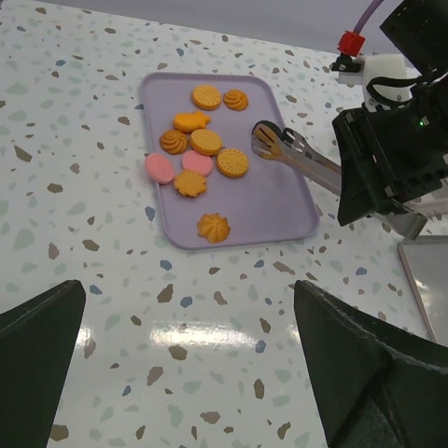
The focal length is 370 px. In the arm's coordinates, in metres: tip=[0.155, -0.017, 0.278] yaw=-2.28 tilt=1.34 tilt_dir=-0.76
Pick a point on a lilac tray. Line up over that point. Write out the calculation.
Lilac tray: pixel (272, 213)
Spot straight below the gripper: (146, 370)
Error right in the image ~ 0.159 m
Error up in the image ~ 0.210 m
Image right, in the arm's axes = (cos(yaw), sin(yaw)) = (cos(-2.28), sin(-2.28)) = (-0.651, -0.759)
Image up, in the arm's axes = (-sin(yaw), cos(yaw)) = (0.759, -0.651)
Move = error right * image right + error up * image up = 0.159 * (-0.651, -0.759) + 0.210 * (0.759, -0.651) = (0.056, -0.257) m
New position = tip + move = (0.155, -0.017) + (0.056, -0.257) = (0.211, -0.274) m
Length of the move = sqrt(0.056**2 + (-0.257)**2) = 0.263 m
Lined up before the move (within 0.02 m)? 0.263 >= 0.02, so no
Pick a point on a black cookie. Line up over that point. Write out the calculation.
Black cookie: pixel (265, 129)
Spot straight below the gripper: (146, 370)
Error right in the image ~ 0.126 m
Error up in the image ~ 0.282 m
Image right, in the arm's axes = (cos(yaw), sin(yaw)) = (cos(-2.28), sin(-2.28)) = (-0.651, -0.759)
Image up, in the arm's axes = (-sin(yaw), cos(yaw)) = (0.759, -0.651)
Move = error right * image right + error up * image up = 0.126 * (-0.651, -0.759) + 0.282 * (0.759, -0.651) = (0.132, -0.279) m
New position = tip + move = (0.155, -0.017) + (0.132, -0.279) = (0.287, -0.296) m
Length of the move = sqrt(0.132**2 + (-0.279)**2) = 0.309 m
Lined up before the move (within 0.02 m)? 0.309 >= 0.02, so no
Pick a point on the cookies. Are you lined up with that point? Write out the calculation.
Cookies: pixel (205, 150)
Spot straight below the gripper: (146, 370)
Error right in the image ~ 0.061 m
Error up in the image ~ 0.290 m
Image right, in the arm's axes = (cos(yaw), sin(yaw)) = (cos(-2.28), sin(-2.28)) = (-0.651, -0.759)
Image up, in the arm's axes = (-sin(yaw), cos(yaw)) = (0.759, -0.651)
Move = error right * image right + error up * image up = 0.061 * (-0.651, -0.759) + 0.290 * (0.759, -0.651) = (0.180, -0.235) m
New position = tip + move = (0.155, -0.017) + (0.180, -0.235) = (0.335, -0.252) m
Length of the move = sqrt(0.180**2 + (-0.235)**2) = 0.296 m
Lined up (within 0.02 m)? 0.296 >= 0.02, so no
